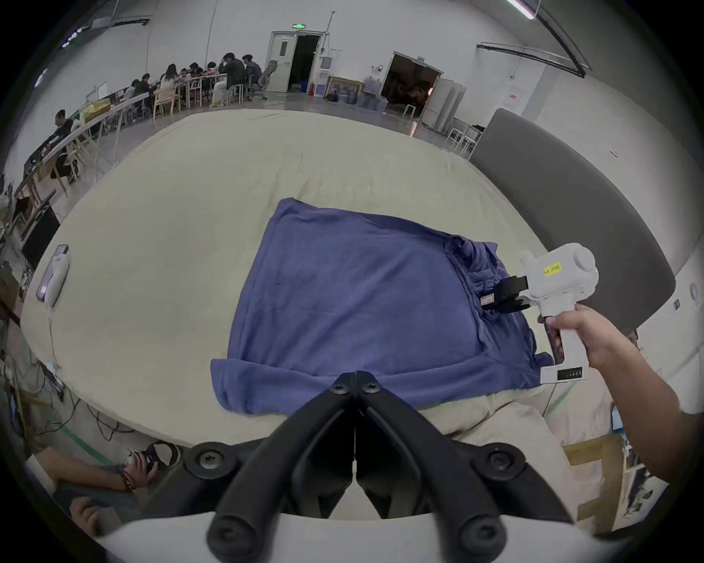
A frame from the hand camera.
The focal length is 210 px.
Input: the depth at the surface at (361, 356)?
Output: 10.1 inches
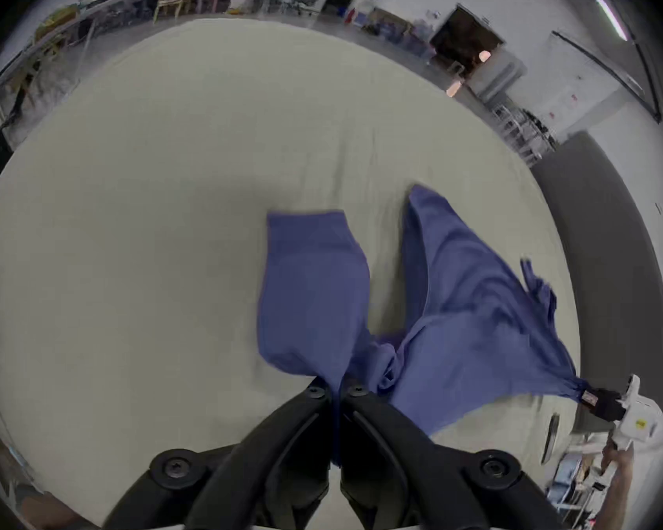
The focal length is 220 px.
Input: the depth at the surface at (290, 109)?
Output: 12.2 inches
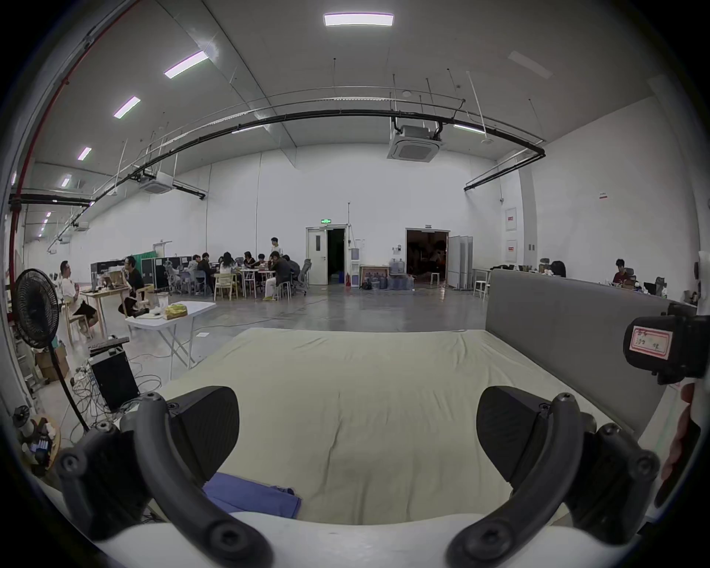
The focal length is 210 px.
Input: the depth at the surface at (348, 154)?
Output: 262.6 inches
